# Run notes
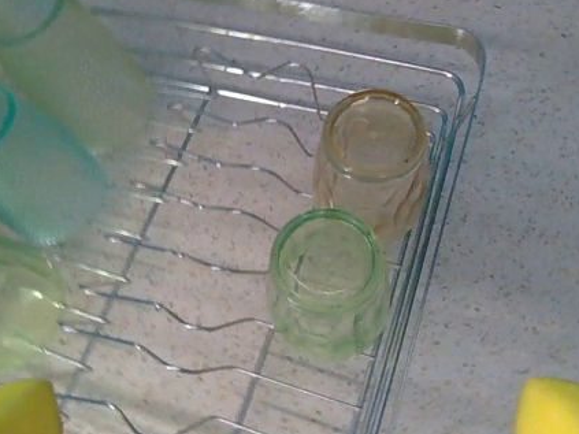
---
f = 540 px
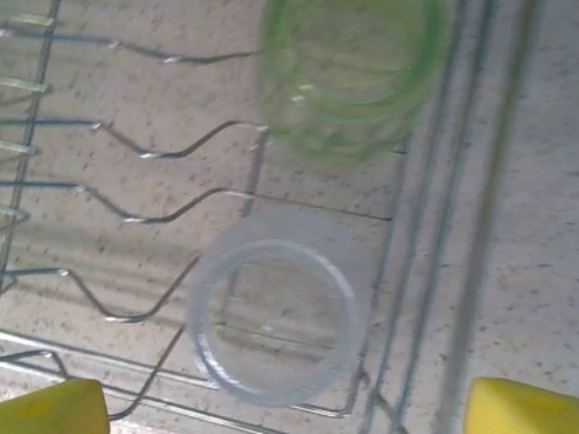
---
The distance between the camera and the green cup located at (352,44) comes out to 15.8 cm.
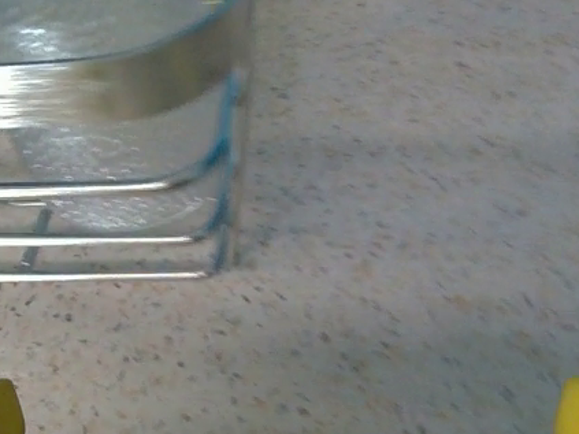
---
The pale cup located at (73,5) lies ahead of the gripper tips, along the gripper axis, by 6.3 cm.
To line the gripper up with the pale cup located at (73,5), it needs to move 4.9 cm left.
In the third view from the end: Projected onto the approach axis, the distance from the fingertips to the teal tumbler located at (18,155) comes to 22.0 cm.
